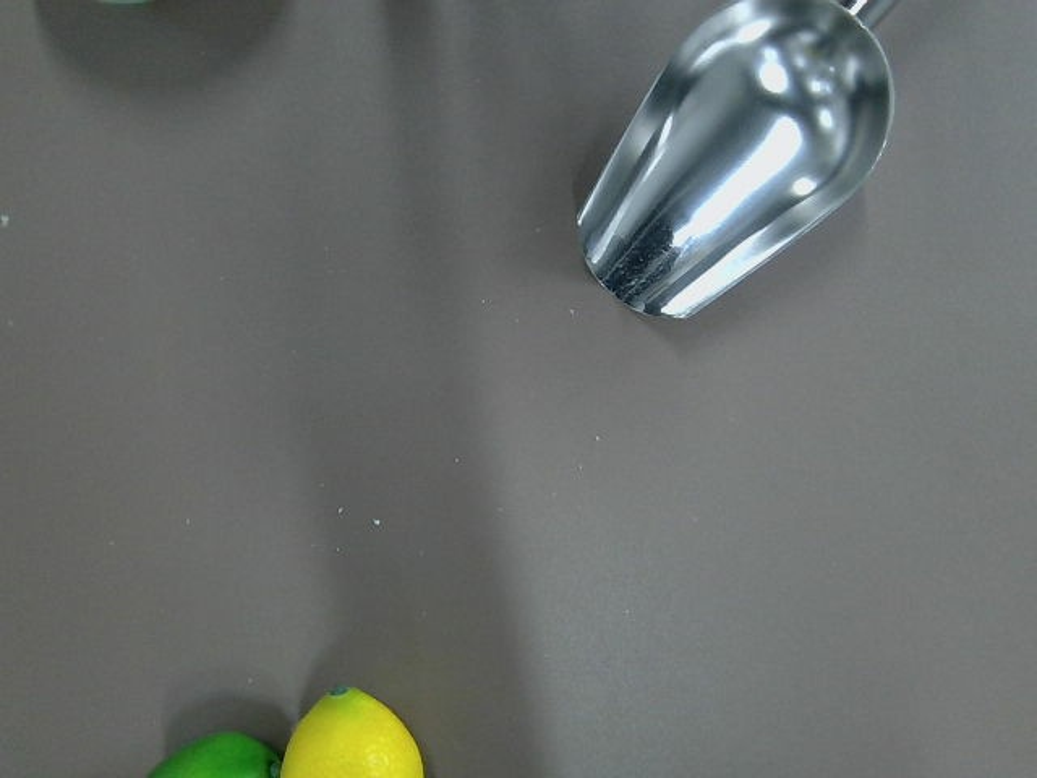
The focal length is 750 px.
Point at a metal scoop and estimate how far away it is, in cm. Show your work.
Location: (762, 125)
Edge pixels: (655, 83), (839, 205)
Span in the image = √((839 − 655)² + (205 − 83)²) = 221 px
Real span ≈ 9.8 cm
Depth = focal length × real span / span in the image = 750 × 9.8 / 221 = 33.3 cm
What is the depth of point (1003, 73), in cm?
34.9
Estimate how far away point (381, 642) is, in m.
0.382
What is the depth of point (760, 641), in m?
0.369
